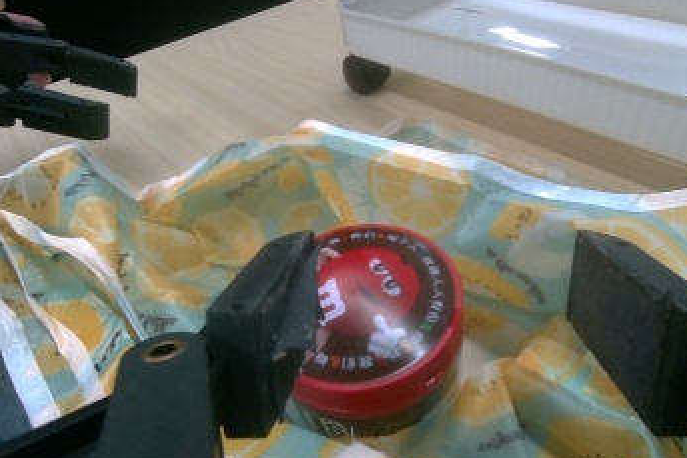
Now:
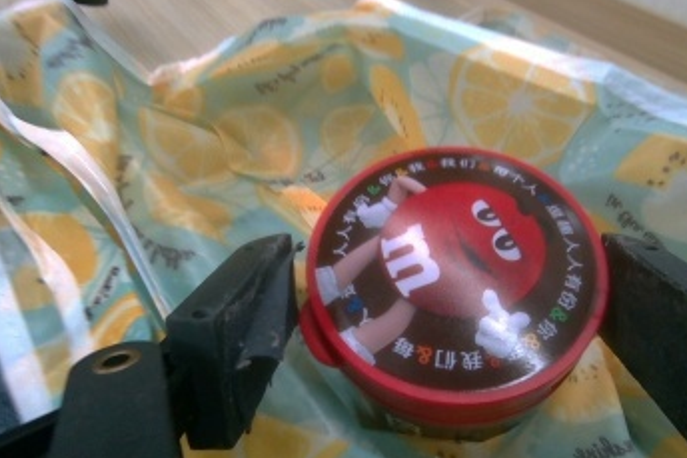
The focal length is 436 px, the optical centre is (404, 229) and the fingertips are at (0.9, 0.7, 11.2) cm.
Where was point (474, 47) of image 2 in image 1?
[380, 152]
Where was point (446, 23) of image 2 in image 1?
[361, 137]
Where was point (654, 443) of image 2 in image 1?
[540, 432]
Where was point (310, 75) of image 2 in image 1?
[269, 181]
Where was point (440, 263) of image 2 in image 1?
[346, 302]
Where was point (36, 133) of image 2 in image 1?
[59, 241]
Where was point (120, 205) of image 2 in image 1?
[121, 287]
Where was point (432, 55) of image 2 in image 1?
[352, 160]
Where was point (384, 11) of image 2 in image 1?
[316, 132]
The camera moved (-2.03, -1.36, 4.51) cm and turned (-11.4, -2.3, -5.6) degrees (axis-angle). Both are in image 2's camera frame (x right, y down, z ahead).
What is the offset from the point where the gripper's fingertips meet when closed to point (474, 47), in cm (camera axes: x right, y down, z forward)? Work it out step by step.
In image 1: (380, 152)
Lens distortion: small
Without the rotation = (380, 152) rotated by (11.4, 2.3, 5.6) degrees = (409, 57)
Parallax in x = 409 - 474 = -65 px
Pixels from centre = 409 - 404 = 5 px
Depth = (focal length * move right - pixels from centre * move ahead) / parallax = (436 * (-2.03) - 5 * 4.51) / (-65) = (-885.08 - 22.55) / (-65) = -907.63 / (-65) = 14.0 cm
Right of the camera = (x - centre x) * depth / focal length = (474 - 404) * 14.0 / 436 = 2.2 cm
Down from the camera = (y - centre y) * depth / focal length = (47 - 229) * 14.0 / 436 = -5.8 cm
Offset = (right, down, depth) - fingertips = (2.2, -5.8, 14.0) - (0.9, 0.7, 11.2) = (1.3, -6.5, 2.8) cm
Between the fingers? no
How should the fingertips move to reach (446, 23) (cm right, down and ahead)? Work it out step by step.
In image 1: (361, 137)
Lens distortion: small
Without the rotation = (361, 137) rotated by (11.4, 2.3, 5.6) degrees = (391, 38)
Parallax in x = 391 - 446 = -55 px
Pixels from centre = 391 - 404 = -13 px
Depth = (focal length * move right - pixels from centre * move ahead) / parallax = (436 * (-2.03) - (-13) * 4.51) / (-55) = (-885.08 - (-58.63)) / (-55) = -826.45 / (-55) = 15.0 cm
Right of the camera = (x - centre x) * depth / focal length = (446 - 404) * 15.0 / 436 = 1.4 cm
Down from the camera = (y - centre y) * depth / focal length = (23 - 229) * 15.0 / 436 = -7.1 cm
Offset = (right, down, depth) - fingertips = (1.4, -7.1, 15.0) - (0.9, 0.7, 11.2) = (0.5, -7.8, 3.8) cm
Between the fingers? no
